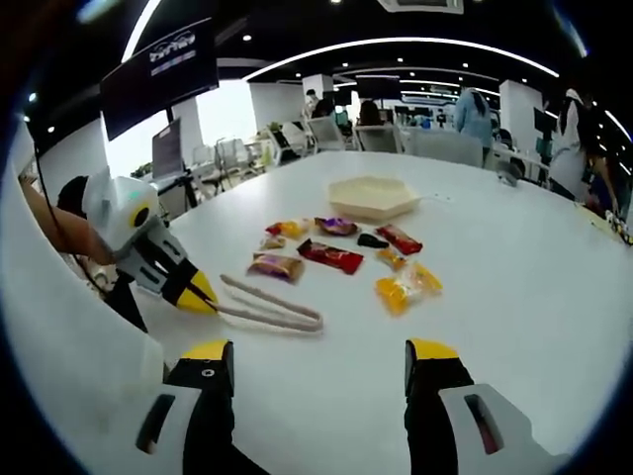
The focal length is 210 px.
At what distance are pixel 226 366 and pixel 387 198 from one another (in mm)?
466

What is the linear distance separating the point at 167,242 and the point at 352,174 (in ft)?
2.012

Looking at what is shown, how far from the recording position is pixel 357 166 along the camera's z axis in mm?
773

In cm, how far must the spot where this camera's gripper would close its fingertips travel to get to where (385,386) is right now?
8.3

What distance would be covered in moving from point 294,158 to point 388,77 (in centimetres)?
174.4

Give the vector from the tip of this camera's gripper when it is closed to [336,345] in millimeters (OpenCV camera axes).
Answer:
(5, 44, 62)

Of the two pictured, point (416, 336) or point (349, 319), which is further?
point (349, 319)

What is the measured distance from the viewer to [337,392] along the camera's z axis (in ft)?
0.487

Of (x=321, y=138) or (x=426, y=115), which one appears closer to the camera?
(x=321, y=138)

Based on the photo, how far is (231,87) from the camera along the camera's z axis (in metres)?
3.806

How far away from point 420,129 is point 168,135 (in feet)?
4.114

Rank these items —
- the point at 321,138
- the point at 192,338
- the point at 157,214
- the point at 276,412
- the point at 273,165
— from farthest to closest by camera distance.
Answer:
the point at 273,165
the point at 321,138
the point at 192,338
the point at 157,214
the point at 276,412

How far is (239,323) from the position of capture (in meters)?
0.222

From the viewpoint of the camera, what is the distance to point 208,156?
3181 millimetres

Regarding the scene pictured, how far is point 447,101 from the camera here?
440.5 centimetres

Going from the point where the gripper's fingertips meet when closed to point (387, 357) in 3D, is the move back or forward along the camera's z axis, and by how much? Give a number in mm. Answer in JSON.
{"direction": "forward", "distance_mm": 43}

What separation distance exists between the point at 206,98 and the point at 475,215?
548.1 cm

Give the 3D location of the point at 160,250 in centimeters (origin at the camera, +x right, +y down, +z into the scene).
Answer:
(-18.2, 0.6, 18.8)

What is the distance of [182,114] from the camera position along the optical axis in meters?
3.198

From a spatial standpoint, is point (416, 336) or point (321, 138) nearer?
point (416, 336)

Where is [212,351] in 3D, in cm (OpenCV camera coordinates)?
(-4.8, 4.7, 7.5)

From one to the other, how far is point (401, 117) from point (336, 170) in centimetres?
642.6

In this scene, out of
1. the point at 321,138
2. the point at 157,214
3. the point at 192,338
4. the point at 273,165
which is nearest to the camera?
the point at 157,214

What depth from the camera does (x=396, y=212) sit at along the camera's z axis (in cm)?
37.5

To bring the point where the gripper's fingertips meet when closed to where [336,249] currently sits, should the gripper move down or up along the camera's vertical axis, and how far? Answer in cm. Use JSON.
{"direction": "up", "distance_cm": 4.9}

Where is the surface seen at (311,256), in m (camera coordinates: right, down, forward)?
(-0.014, 0.017, 0.306)

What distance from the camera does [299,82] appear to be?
5.129 meters
